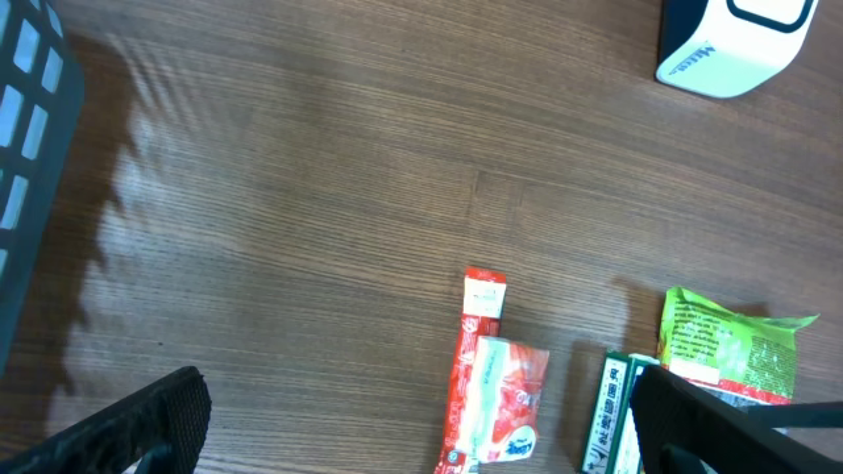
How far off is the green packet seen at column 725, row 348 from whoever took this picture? ~0.317 meters
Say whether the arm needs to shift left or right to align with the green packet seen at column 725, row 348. Right
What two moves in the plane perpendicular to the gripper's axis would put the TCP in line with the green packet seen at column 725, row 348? Right by 0.227 meters / down by 0.141 meters
